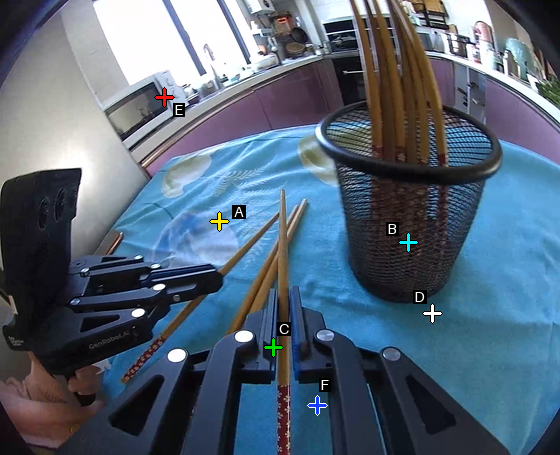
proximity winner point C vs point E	Point C
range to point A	9 inches
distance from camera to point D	4 inches
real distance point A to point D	9 inches
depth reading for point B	3 inches
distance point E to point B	41 inches
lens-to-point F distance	4 inches
